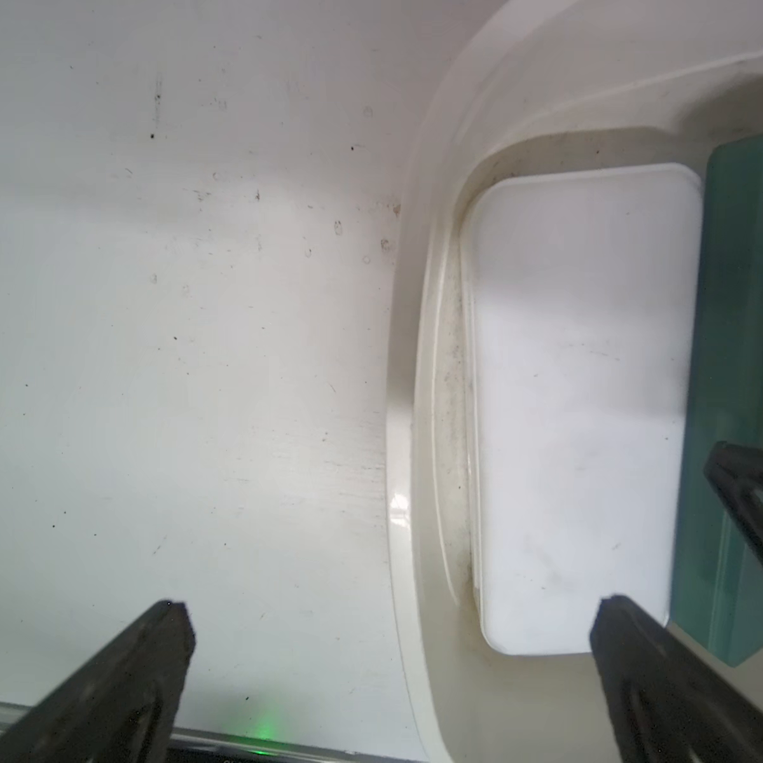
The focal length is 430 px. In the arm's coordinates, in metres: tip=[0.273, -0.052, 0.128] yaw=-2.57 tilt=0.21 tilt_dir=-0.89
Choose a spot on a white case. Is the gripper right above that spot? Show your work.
White case: at (577, 409)
Where the gripper would land: (402, 420)
Gap right in the image ≈ 0.073 m
Gap up in the image ≈ 0.015 m
Image right, in the arm's axes = (cos(yaw), sin(yaw)) = (cos(-2.57), sin(-2.57)) = (-0.841, -0.541)
Image up, in the arm's axes = (-sin(yaw), cos(yaw)) = (0.541, -0.841)
Move = gap right * image right + gap up * image up = 0.073 * (-0.841, -0.541) + 0.015 * (0.541, -0.841) = (-0.053, -0.052) m
New position = tip + move = (0.273, -0.052) + (-0.053, -0.052) = (0.220, -0.104) m
Length of the move = sqrt((-0.053)^2 + (-0.052)^2) = 0.074 m
Lined up (within 0.02 m)? 0.074 >= 0.02, so no
